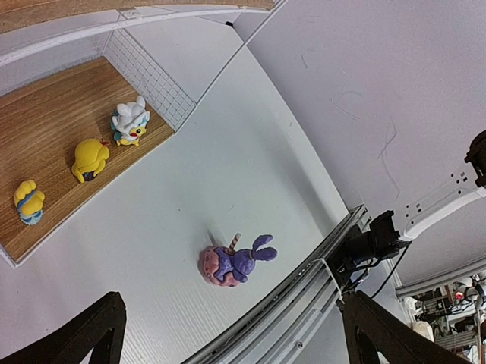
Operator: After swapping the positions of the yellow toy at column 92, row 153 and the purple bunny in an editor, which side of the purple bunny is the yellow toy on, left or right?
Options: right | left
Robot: right
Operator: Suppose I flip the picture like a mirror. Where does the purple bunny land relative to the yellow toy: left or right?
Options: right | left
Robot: left
